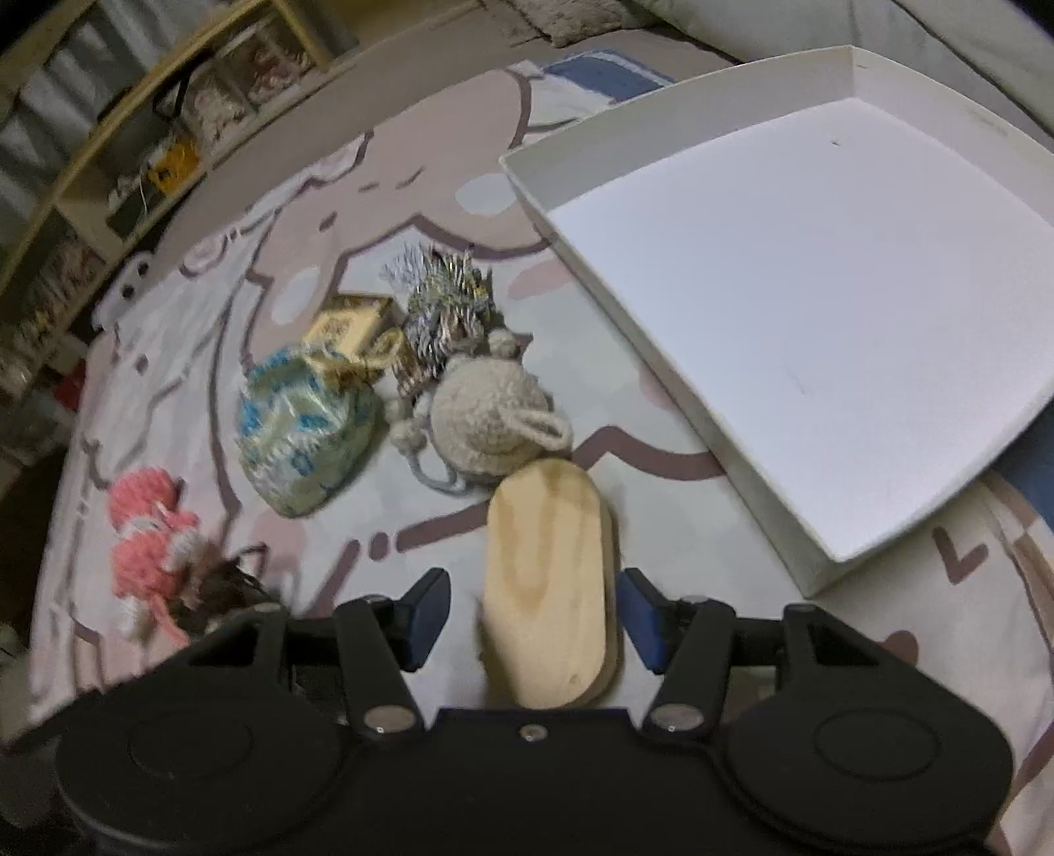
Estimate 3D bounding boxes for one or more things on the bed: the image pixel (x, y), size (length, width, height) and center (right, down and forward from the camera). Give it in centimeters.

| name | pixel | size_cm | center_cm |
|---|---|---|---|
| beige crocheted toy | [487, 417] | [9.2, 7.4, 5.0] | [-2.9, -0.5, 20.5] |

